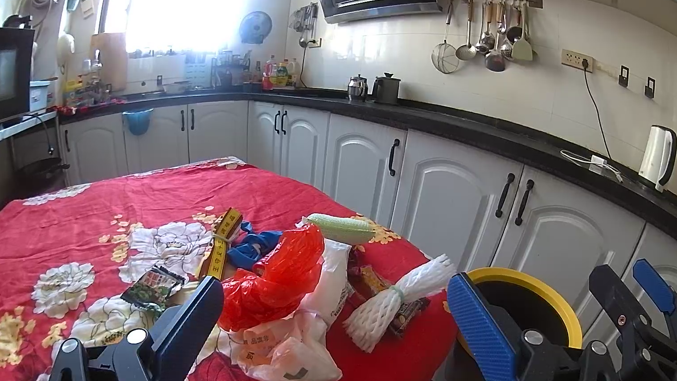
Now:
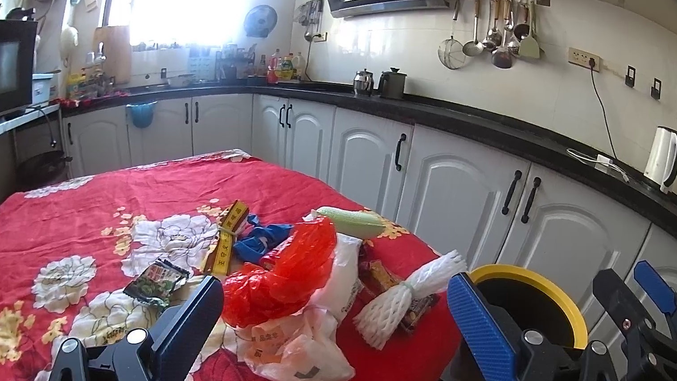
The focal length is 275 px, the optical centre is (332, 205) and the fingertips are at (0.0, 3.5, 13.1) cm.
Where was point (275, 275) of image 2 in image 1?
[265, 281]
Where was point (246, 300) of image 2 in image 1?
[238, 305]
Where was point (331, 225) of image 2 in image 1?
[318, 232]
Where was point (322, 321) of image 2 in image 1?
[311, 324]
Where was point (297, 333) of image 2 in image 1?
[287, 336]
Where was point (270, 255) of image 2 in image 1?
[262, 262]
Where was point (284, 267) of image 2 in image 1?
[273, 273]
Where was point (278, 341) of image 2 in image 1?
[270, 344]
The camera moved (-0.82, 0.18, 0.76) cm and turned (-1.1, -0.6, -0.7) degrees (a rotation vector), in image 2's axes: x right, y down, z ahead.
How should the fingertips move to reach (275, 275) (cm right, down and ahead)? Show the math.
In image 1: (265, 281)
Lens distortion: small
Without the rotation = (265, 281) rotated by (1.1, 0.6, 0.7) degrees = (267, 274)
Disparity in x = 267 - 275 = -8 px, too small to triangulate
Estimated depth ~ 19.7 cm
Right of the camera ~ -4.2 cm
Down from the camera ~ 5.2 cm
Offset = (right, down, depth) - fingertips = (-4.2, 5.2, 19.7) - (0.0, 3.5, 13.1) = (-4.2, 1.7, 6.6) cm
If I closed now, would that point be between the fingertips? no
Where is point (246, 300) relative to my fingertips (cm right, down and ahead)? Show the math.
In image 1: (238, 305)
Lens distortion: small
Without the rotation = (238, 305) rotated by (1.1, 0.6, 0.7) degrees = (241, 298)
Disparity in x = 241 - 246 = -5 px, too small to triangulate
Estimated depth ~ 20.4 cm
Right of the camera ~ -6.9 cm
Down from the camera ~ 7.6 cm
Offset = (right, down, depth) - fingertips = (-6.9, 7.6, 20.4) - (0.0, 3.5, 13.1) = (-6.9, 4.1, 7.3) cm
If I closed now, would that point be between the fingertips? no
